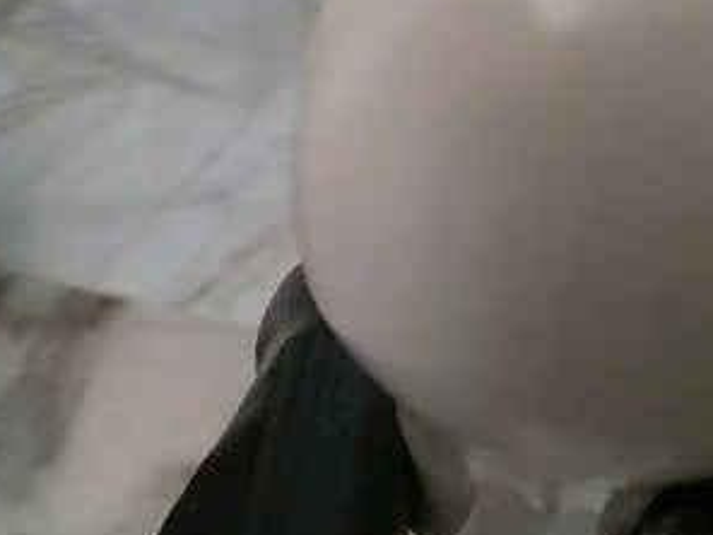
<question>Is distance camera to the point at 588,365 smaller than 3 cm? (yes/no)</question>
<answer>no</answer>
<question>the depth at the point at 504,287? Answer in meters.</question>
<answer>0.061</answer>
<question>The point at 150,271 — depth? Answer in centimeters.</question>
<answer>113.1</answer>
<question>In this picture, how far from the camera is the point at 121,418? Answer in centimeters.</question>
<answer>99.2</answer>
